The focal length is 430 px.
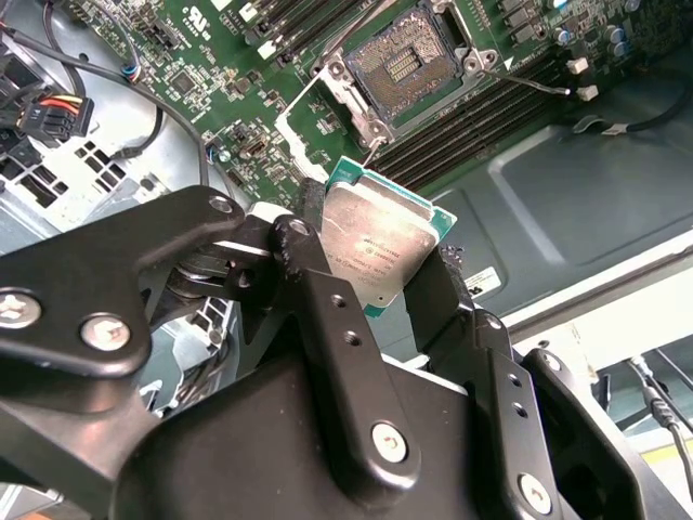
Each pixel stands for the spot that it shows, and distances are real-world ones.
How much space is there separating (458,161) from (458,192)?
0.072ft

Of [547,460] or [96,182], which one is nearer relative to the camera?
[547,460]

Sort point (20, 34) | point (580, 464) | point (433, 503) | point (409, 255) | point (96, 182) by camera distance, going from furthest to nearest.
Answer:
point (96, 182), point (20, 34), point (409, 255), point (580, 464), point (433, 503)

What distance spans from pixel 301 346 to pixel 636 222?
193 mm

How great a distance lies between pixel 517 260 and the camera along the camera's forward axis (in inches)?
9.01

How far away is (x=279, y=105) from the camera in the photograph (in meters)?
0.284

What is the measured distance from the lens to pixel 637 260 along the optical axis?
0.179m

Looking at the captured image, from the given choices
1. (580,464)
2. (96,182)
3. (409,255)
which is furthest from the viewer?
(96,182)

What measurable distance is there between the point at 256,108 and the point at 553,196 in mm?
196

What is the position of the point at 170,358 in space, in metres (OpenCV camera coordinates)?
(-0.116, 0.067, 0.284)

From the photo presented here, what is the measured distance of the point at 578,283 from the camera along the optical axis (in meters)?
0.186

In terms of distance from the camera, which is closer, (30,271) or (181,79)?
(30,271)

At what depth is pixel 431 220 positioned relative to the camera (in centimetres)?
14.7

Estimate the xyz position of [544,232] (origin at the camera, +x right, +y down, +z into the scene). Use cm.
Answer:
(10.9, -1.4, 23.3)

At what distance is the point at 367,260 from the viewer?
149 mm

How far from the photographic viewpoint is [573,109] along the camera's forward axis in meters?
0.287

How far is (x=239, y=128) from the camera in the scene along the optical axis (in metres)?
0.292

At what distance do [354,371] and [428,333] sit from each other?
0.064 metres

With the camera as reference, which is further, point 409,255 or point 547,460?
point 409,255

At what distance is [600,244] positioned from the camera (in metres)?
0.207

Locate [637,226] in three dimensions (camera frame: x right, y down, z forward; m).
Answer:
(0.139, -0.015, 0.202)

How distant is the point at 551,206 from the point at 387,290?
0.470 ft

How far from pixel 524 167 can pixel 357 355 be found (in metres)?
0.253
